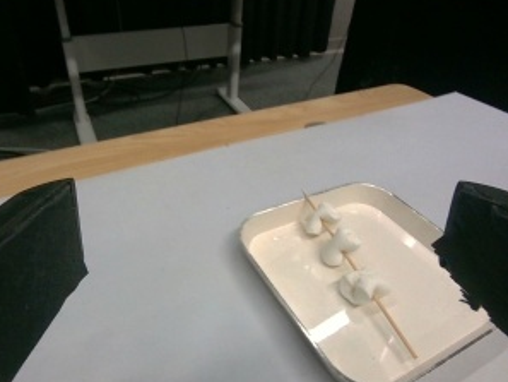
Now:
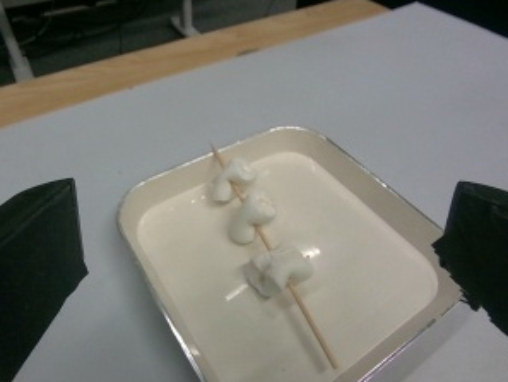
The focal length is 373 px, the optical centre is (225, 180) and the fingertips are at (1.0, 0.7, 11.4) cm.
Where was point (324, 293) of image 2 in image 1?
[399, 308]
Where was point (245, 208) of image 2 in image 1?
[336, 238]
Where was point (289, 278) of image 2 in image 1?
[374, 292]
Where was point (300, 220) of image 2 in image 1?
[375, 253]
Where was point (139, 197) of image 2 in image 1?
[253, 225]
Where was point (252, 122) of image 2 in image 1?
[329, 179]
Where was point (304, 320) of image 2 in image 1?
[388, 324]
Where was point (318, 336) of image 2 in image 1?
[401, 335]
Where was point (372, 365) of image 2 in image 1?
[444, 358]
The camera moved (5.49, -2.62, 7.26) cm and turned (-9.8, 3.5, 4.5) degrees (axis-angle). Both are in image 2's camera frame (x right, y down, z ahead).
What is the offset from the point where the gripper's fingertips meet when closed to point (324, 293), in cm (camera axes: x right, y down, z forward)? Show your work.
Same point in image 1: (399, 308)
Lens distortion: small
Corrected for the turn = (399, 308) rotated by (9.8, -3.5, -4.5) degrees = (372, 226)
Shift in y = 226 - 293 = -67 px
Pixels from centre = 226 - 180 = 46 px
Depth = (focal length · move down - pixels from centre · move ahead) / shift = (373 · (-2.62) - 46 · 7.26) / (-67) = (-977.26 - 333.96) / (-67) = -1311.22 / (-67) = 19.6 cm
Right of the camera = (x - centre x) · depth / focal length = (324 - 225) · 19.6 / 373 = 5.2 cm
Down from the camera = (y - centre y) · depth / focal length = (293 - 180) · 19.6 / 373 = 5.9 cm
Offset = (right, down, depth) - fingertips = (5.2, 5.9, 19.6) - (1.0, 0.7, 11.4) = (4.2, 5.2, 8.2) cm
Would closing now pinch that exact spot? no
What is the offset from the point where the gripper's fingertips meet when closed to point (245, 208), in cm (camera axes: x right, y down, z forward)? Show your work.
Same point in image 1: (336, 238)
Lens distortion: small
Corrected for the turn = (336, 238) rotated by (9.8, -3.5, -4.5) degrees = (312, 166)
Shift in x = 312 - 245 = 67 px
Pixels from centre = 312 - 225 = 87 px
Depth = (focal length · move right - pixels from centre · move ahead) / shift = (373 · 5.49 - 87 · 7.26) / 67 = (2047.77 - 631.62) / 67 = 1416.15 / 67 = 21.1 cm
Right of the camera = (x - centre x) · depth / focal length = (245 - 225) · 21.1 / 373 = 1.1 cm
Down from the camera = (y - centre y) · depth / focal length = (208 - 180) · 21.1 / 373 = 1.6 cm
Offset = (right, down, depth) - fingertips = (1.1, 1.6, 21.1) - (1.0, 0.7, 11.4) = (0.1, 0.9, 9.7) cm
Would closing now pinch that exact spot? no
